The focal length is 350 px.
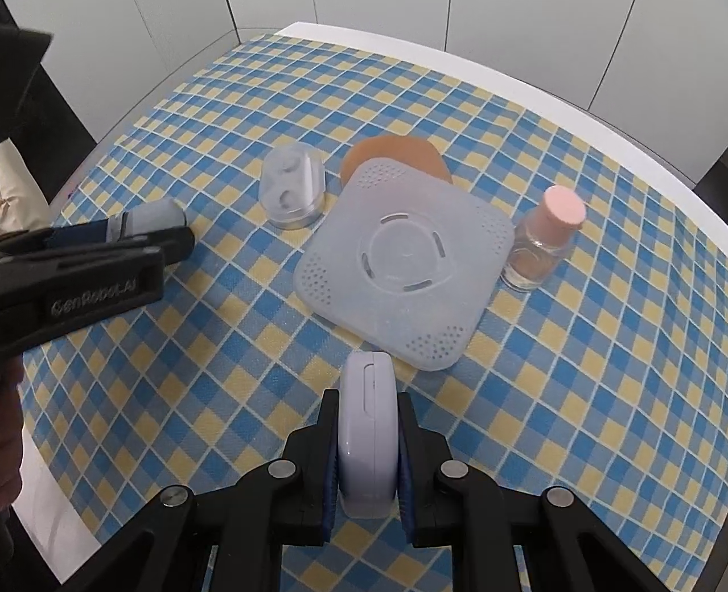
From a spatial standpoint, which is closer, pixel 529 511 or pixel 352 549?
pixel 529 511

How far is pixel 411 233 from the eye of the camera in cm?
14.8

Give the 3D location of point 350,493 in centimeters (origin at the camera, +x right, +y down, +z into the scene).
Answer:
(-0.4, 5.8, 9.2)

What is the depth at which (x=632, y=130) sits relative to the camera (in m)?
0.726

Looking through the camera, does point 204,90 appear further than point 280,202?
Yes

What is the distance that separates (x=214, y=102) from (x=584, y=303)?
321 mm

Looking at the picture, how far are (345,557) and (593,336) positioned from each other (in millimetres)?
169

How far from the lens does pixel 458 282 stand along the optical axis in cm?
14.1

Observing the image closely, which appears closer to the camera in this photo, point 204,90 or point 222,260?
point 222,260

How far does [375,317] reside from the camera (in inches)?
5.58

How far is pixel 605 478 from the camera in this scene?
130mm

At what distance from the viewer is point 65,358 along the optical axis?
0.169 meters

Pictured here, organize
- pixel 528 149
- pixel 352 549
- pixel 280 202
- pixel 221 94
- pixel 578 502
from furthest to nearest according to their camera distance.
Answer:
pixel 221 94 > pixel 528 149 > pixel 280 202 > pixel 352 549 > pixel 578 502

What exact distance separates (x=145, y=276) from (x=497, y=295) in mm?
160

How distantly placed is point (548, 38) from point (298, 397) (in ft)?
3.450

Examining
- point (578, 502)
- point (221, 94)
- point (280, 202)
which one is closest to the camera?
point (578, 502)

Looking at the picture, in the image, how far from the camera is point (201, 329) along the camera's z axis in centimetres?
17.3

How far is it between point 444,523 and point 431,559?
9.3 cm

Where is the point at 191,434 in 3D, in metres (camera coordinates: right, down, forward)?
(-0.087, 0.069, 0.151)

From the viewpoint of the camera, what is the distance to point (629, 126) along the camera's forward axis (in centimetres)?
72.6

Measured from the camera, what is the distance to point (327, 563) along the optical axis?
0.125 meters

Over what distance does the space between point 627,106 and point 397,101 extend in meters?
0.938

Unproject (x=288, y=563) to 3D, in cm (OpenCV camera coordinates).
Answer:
(-3.5, 12.4, 12.5)
